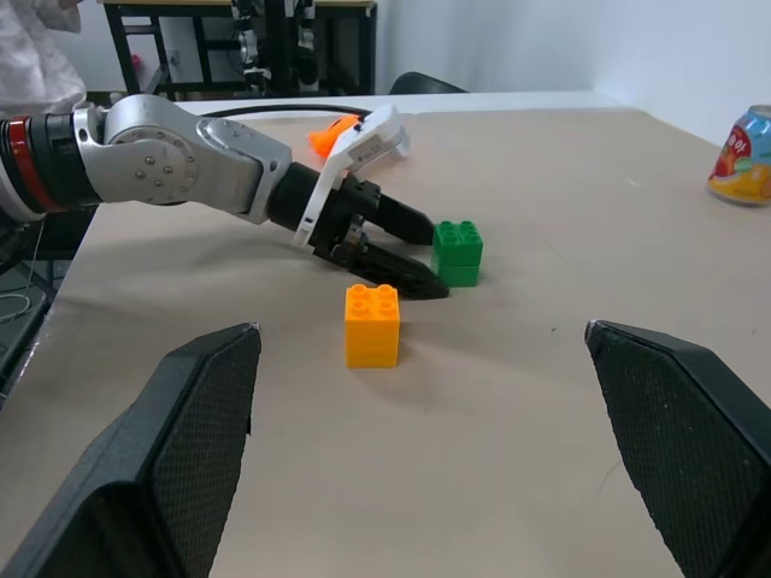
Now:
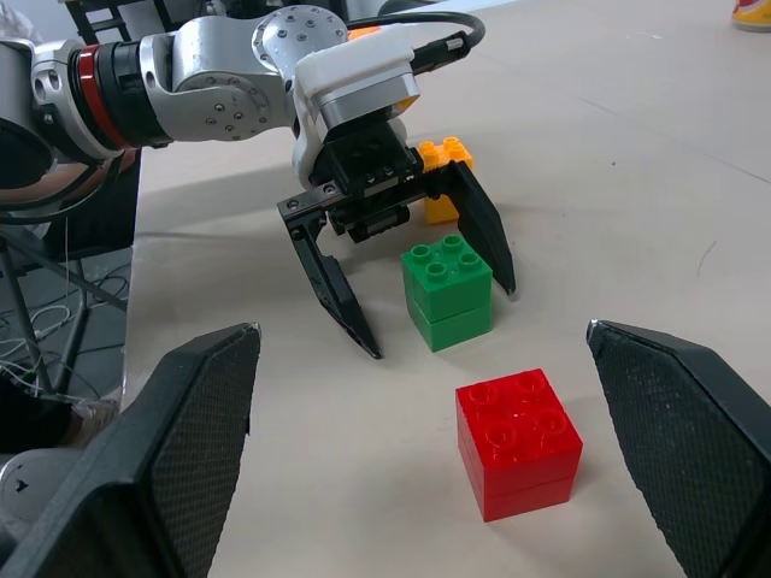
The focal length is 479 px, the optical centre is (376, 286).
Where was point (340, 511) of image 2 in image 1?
out of view
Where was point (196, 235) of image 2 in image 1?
[118, 316]
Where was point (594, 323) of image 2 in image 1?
on the gripper
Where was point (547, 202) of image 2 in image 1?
[473, 365]
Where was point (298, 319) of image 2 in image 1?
hidden
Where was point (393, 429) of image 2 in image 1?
out of view
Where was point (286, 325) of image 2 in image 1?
hidden
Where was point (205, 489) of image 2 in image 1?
on the gripper
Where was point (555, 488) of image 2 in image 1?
out of view
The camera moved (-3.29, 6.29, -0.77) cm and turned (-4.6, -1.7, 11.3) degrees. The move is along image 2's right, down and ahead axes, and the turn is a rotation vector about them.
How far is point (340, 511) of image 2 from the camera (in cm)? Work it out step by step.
Match in image 1: out of view, so can't triangulate
Depth ≈ 16.2 cm
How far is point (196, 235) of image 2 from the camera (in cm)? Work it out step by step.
Match in image 1: (118, 316)
Lens distortion: small
With the camera's turn undone = (118, 316) rotated by (4.6, 1.7, -11.3) degrees = (144, 325)
Parallax in y = 325 − 235 = 90 px
Pixels from centre = 325 − 286 = 39 px
Depth = (focal length × move down − pixels from centre × move ahead) / parallax = (479 × 6.29 − 39 × (-0.77)) / 90 = (3012.91 − (-30.03)) / 90 = 3042.94 / 90 = 33.8 cm
